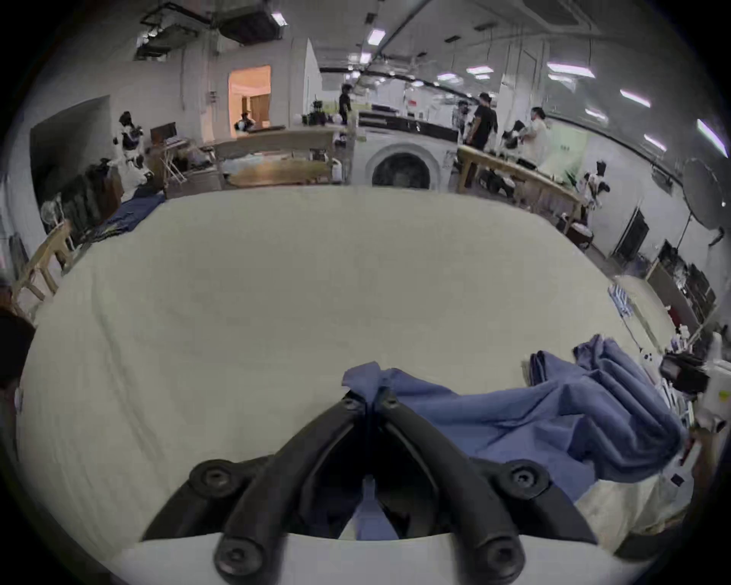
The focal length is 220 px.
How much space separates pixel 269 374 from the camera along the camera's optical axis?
0.21 metres

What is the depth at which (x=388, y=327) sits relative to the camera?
0.27 m

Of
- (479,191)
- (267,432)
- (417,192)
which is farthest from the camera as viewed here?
(479,191)

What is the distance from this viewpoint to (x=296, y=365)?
219 mm

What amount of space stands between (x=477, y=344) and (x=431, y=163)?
1148 millimetres

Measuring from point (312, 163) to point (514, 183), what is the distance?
3.89 meters

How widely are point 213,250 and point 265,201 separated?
0.27m

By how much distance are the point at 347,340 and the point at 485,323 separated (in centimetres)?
20.6

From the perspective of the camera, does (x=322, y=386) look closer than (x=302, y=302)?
Yes

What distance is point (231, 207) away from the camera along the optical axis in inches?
19.89

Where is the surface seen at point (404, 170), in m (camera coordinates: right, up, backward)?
(0.223, 0.699, -1.100)

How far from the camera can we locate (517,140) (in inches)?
100.72

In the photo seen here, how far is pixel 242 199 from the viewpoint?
554 millimetres

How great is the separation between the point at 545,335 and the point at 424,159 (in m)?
1.11

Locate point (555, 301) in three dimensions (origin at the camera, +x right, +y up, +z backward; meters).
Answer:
(0.413, -0.019, -0.354)

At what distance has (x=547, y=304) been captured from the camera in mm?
345

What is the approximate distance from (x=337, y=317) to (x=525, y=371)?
0.888 feet

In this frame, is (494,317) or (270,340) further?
(494,317)

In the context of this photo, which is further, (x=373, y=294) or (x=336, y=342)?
(x=373, y=294)

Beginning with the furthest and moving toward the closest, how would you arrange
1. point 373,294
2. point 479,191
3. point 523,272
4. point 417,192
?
point 479,191 > point 417,192 > point 523,272 > point 373,294

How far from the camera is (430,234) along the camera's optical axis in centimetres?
47.5

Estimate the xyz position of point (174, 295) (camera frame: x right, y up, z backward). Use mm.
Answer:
(-303, -3, -256)

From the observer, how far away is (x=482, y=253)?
0.45m
